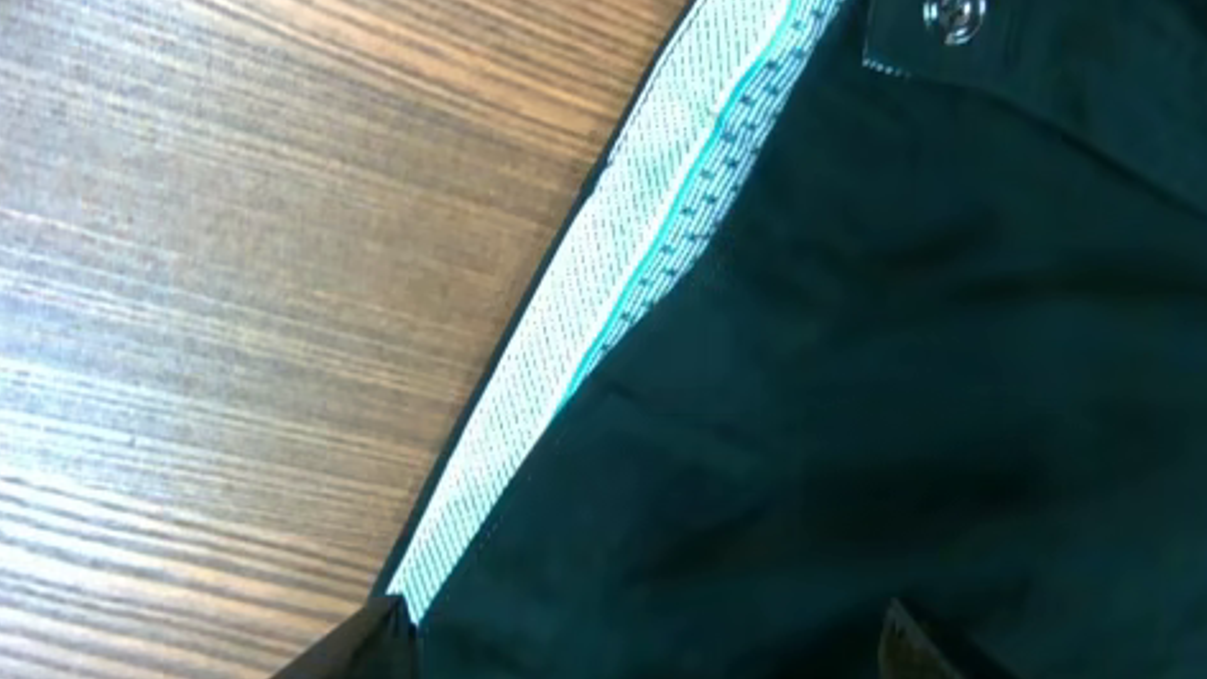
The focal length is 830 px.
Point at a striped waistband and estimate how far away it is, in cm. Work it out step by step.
Location: (631, 266)
Edge pixels: (582, 207), (686, 267)
Apparent span = √((686 - 582)² + (267 - 207)²) = 120 px
Physical span ≈ 3.0 cm
Distance from the camera = focal length × physical span / apparent span = 830 × 3.0 / 120 = 20.8 cm
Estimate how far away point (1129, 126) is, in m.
0.216
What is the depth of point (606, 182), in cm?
19.8
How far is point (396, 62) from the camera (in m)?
0.184
